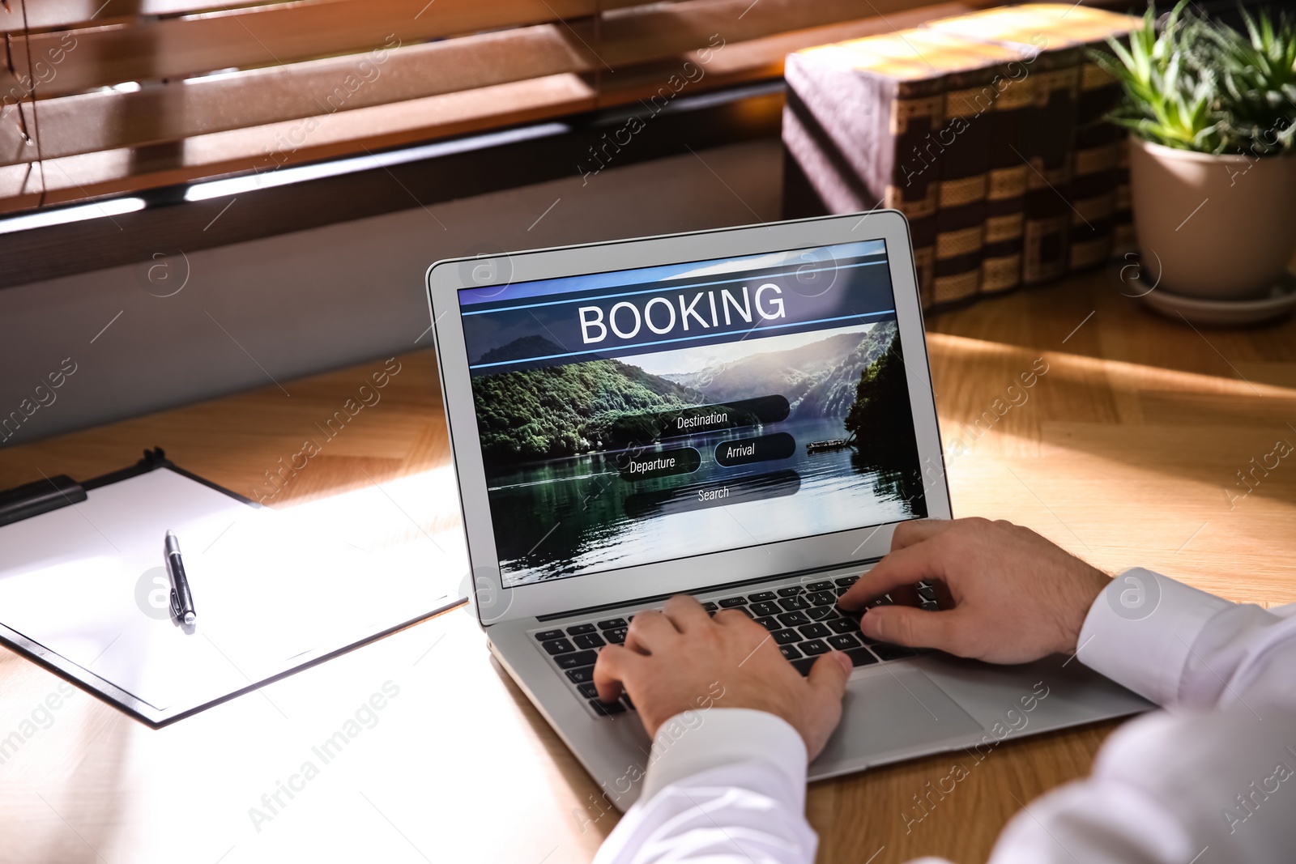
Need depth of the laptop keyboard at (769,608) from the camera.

about 104.7 cm

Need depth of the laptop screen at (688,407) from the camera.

about 109.0 cm

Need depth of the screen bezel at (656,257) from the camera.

about 110.3 cm

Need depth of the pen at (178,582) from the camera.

about 108.7 cm

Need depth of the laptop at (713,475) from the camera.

about 108.9 cm

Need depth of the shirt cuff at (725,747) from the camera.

about 87.9 cm

